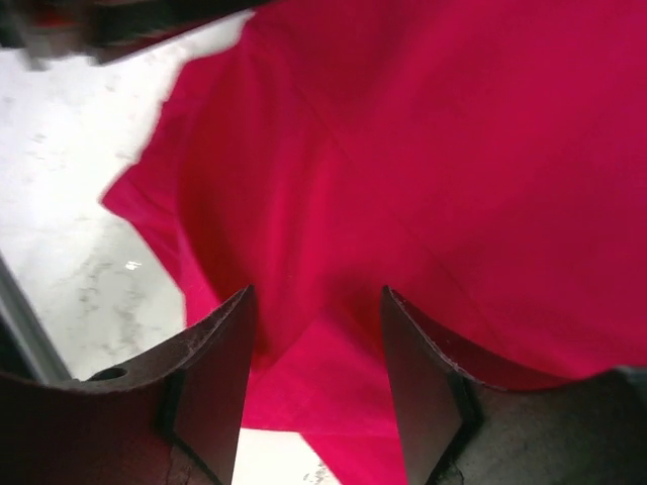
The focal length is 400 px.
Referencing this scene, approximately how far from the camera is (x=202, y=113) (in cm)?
19.9

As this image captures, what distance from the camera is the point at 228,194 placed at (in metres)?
0.198

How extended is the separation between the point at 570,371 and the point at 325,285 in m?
0.102

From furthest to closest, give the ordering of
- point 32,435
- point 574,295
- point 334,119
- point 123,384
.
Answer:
1. point 334,119
2. point 574,295
3. point 123,384
4. point 32,435

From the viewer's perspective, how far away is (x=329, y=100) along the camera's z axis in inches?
6.81

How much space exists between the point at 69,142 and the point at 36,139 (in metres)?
0.034

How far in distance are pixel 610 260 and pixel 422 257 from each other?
6.6 cm

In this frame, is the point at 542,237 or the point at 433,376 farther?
the point at 542,237

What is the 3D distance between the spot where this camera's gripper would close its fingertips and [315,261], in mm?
35

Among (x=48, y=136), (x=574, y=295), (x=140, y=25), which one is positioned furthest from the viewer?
(x=48, y=136)

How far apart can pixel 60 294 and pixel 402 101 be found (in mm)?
266

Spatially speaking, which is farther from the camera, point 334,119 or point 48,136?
point 48,136

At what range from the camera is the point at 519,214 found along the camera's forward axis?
14.9 centimetres

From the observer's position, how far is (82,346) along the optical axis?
275 mm

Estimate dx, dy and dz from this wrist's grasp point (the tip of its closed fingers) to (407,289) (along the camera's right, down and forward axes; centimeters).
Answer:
(3.9, -0.1, 2.0)

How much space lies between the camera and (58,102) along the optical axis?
253 mm

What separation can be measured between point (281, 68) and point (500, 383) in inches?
6.40

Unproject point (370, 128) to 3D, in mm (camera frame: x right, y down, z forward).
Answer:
(21, -49, 167)

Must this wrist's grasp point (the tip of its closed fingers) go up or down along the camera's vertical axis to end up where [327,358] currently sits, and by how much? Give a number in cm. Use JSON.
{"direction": "down", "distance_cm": 3.2}

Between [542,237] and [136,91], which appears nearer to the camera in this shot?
[542,237]

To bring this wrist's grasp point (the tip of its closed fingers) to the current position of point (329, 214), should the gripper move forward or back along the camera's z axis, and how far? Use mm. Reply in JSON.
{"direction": "forward", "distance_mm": 28}

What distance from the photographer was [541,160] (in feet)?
0.473

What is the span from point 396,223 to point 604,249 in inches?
2.97

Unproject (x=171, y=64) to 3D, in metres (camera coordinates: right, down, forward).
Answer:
(-0.081, -0.096, 0.211)

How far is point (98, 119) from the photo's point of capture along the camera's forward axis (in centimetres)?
23.9

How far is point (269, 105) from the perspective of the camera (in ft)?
0.605

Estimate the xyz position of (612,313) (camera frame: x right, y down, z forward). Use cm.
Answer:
(10.4, 2.5, 14.0)
